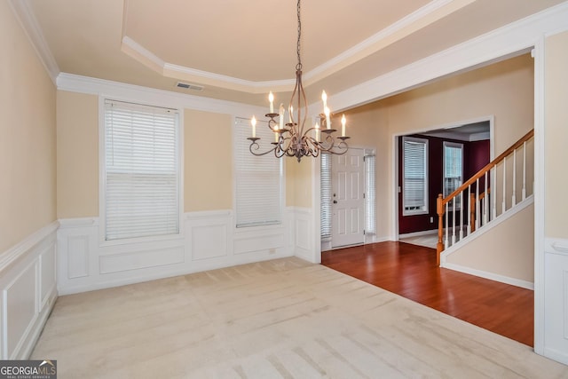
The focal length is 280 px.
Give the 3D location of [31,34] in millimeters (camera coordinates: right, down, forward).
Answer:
(-2069, -1273, 2297)

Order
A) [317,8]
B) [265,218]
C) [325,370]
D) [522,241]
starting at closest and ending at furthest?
[325,370], [317,8], [522,241], [265,218]

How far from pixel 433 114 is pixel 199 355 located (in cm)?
577

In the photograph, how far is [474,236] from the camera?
4074mm

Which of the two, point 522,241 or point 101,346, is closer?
point 101,346

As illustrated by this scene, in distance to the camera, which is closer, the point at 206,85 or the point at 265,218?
the point at 206,85

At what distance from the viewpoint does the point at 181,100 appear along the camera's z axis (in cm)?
413

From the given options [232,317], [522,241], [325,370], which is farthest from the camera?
[522,241]

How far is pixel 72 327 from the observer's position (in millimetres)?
2623

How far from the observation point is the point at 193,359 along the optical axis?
2141 millimetres

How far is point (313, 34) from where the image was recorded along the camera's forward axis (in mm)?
2791

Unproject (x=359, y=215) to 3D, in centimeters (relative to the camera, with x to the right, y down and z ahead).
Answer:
(164, 56, 605)

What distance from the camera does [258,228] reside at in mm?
4805

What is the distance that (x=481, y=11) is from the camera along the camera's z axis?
2168 millimetres

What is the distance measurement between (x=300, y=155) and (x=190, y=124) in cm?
247

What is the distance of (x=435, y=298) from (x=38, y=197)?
4220 millimetres

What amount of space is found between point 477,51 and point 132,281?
4.74 meters

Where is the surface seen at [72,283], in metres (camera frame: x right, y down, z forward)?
(-2.60, 1.15, 3.44)

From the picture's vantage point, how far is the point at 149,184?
3939mm

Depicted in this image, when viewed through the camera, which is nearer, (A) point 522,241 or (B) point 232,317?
(B) point 232,317

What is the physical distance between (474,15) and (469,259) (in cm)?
332

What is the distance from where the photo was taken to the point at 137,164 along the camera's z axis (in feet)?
12.6

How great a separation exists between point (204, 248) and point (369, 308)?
2.56 metres
